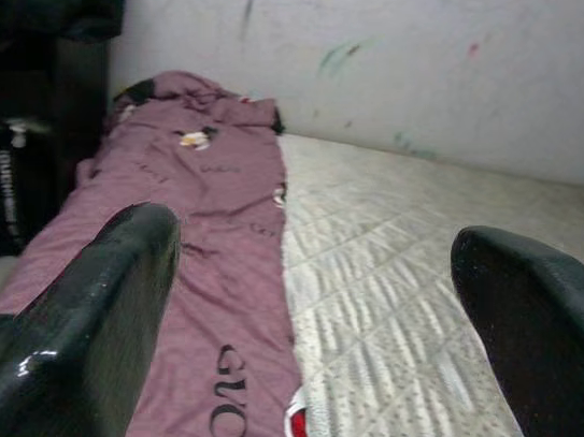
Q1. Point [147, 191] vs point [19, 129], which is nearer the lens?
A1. Point [147, 191]

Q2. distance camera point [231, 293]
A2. 0.652 m

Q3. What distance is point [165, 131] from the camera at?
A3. 1.105 m

